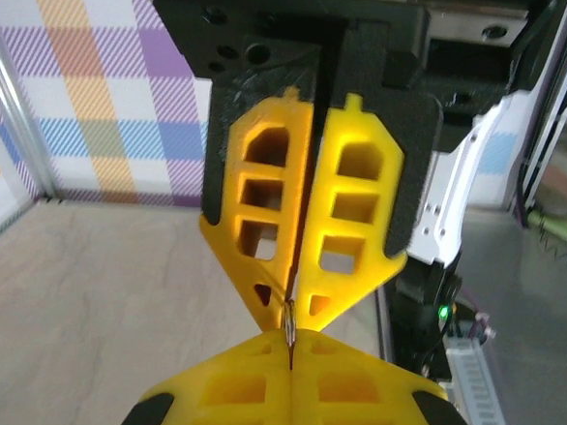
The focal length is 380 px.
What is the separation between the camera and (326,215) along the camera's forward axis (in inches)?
3.66

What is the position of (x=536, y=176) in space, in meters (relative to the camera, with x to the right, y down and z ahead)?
(0.483, -0.068, 0.713)

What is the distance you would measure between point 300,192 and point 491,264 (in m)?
0.67

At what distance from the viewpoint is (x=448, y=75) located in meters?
0.11

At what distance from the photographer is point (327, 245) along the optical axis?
9.9cm

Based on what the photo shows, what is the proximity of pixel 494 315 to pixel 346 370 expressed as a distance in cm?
59.4

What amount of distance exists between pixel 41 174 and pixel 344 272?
0.95 m

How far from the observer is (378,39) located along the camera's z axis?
0.288 ft

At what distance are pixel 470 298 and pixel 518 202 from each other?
27.7 cm

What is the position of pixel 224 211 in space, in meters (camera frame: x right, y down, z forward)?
(-0.015, 0.000, 0.096)

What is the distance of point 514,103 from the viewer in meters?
0.67

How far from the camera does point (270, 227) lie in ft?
0.33

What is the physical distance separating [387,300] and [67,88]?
28.62 inches

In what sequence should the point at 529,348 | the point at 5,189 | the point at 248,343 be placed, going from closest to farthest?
the point at 248,343, the point at 529,348, the point at 5,189

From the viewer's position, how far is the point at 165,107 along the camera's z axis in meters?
0.76

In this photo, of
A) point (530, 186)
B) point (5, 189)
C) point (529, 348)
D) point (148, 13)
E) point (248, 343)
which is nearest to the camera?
point (248, 343)

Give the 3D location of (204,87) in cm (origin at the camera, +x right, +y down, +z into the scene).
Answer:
(-15.1, -23.9, 72.6)

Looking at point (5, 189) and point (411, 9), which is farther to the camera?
point (5, 189)

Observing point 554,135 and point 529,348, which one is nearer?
point 529,348

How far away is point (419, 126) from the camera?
88 mm

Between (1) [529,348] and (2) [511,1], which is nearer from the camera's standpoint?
(2) [511,1]

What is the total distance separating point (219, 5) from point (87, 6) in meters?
0.73

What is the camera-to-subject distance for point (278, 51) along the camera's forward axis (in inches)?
3.78
